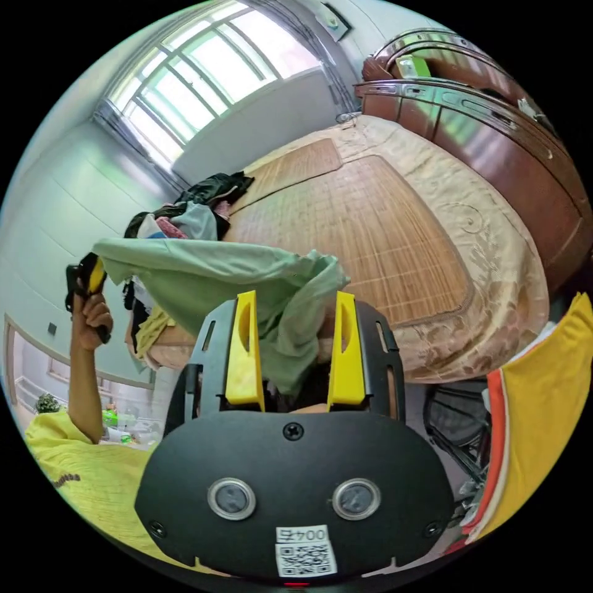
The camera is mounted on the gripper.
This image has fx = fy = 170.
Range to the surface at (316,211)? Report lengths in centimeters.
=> approx. 73.5 cm
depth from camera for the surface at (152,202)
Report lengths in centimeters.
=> approx. 237.2 cm
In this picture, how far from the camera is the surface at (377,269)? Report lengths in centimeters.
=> approx. 47.2 cm
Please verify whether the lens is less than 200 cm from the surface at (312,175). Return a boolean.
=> true
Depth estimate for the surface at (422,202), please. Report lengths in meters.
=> approx. 0.483 m
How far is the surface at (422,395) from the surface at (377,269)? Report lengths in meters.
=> approx. 0.931 m
